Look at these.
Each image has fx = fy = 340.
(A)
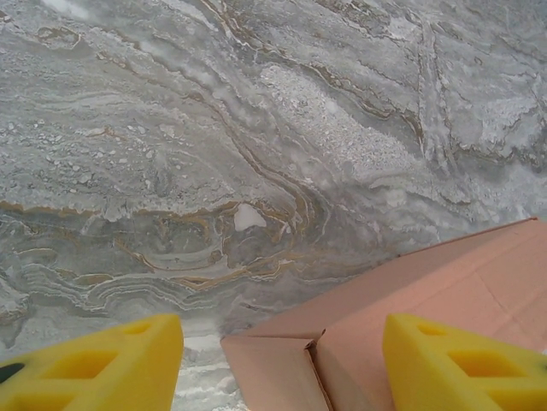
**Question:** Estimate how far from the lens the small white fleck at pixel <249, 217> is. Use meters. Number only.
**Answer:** 0.219

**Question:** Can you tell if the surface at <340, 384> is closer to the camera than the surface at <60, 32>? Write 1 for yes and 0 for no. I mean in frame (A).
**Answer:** 1

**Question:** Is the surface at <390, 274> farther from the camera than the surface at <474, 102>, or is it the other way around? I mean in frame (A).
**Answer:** surface at <474, 102>

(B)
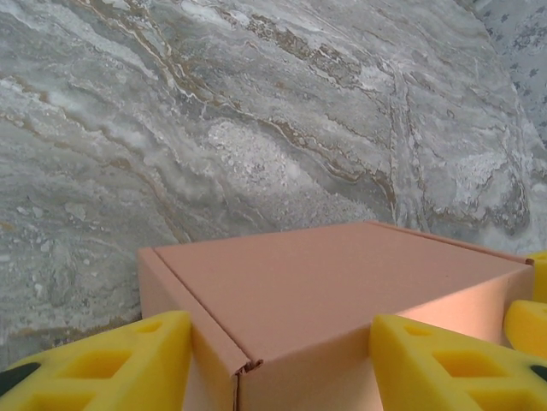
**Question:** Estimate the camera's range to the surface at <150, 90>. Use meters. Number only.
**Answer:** 0.207

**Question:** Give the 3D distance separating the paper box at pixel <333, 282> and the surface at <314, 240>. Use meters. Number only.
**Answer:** 0.056

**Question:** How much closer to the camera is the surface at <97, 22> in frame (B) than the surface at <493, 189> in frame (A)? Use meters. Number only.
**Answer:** 0.136

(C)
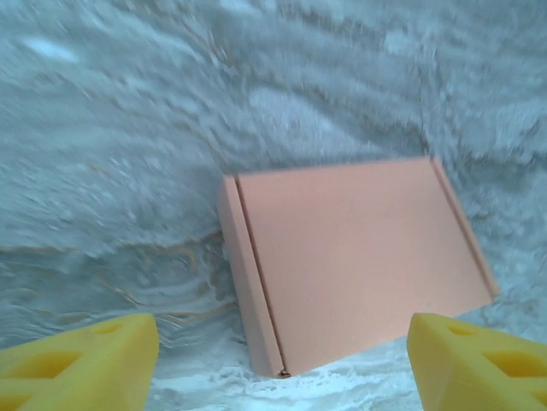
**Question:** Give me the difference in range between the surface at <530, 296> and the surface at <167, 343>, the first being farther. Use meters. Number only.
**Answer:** 0.095

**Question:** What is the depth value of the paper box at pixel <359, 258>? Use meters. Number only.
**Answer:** 0.183

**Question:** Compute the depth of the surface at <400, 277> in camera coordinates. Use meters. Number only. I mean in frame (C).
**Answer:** 0.187

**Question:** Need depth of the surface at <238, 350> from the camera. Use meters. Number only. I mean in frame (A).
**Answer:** 0.161

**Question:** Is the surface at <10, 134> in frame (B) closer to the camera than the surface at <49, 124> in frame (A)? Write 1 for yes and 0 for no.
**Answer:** 1

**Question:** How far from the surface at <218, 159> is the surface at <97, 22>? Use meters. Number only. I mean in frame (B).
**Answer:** 0.111

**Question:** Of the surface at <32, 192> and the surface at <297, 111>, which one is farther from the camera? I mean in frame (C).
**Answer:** surface at <297, 111>

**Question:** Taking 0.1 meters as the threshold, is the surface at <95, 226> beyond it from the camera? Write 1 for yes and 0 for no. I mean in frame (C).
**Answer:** 1

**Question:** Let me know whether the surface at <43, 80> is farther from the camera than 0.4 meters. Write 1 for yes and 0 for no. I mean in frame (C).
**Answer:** 0

